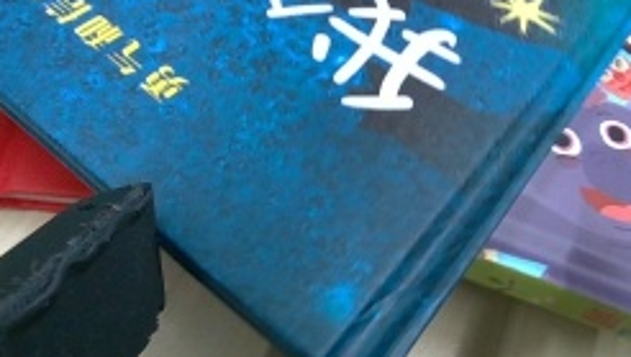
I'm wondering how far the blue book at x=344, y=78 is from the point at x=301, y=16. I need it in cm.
1.9 centimetres

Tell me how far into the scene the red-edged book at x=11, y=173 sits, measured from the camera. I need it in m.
0.137 metres

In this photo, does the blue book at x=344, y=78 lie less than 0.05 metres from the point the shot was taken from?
no

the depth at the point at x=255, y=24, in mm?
111 millimetres

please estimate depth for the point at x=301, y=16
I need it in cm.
11.4 centimetres

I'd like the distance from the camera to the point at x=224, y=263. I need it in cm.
8.5 centimetres

